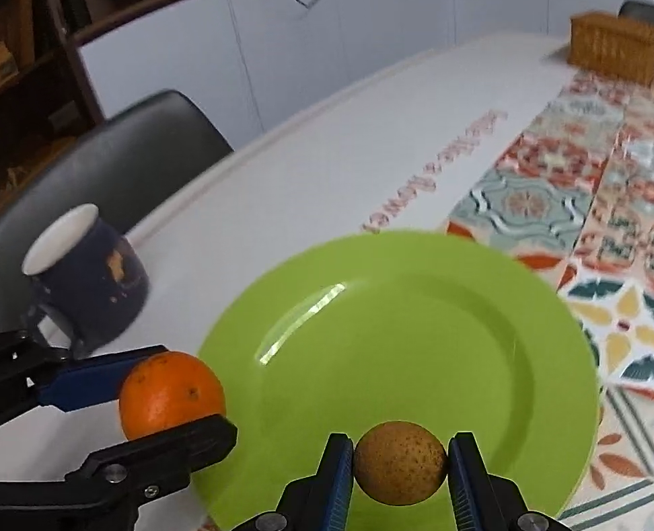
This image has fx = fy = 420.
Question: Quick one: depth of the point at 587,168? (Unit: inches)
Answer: 13.0 inches

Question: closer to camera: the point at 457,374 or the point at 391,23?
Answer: the point at 457,374

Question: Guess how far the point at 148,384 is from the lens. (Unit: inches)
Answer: 5.0 inches

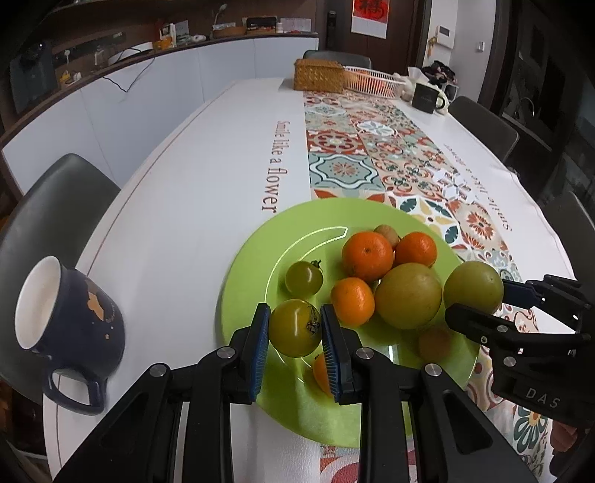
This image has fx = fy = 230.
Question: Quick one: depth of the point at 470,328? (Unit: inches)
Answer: 4.1 inches

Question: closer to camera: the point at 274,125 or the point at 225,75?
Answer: the point at 274,125

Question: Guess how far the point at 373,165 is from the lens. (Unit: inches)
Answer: 12.1 inches

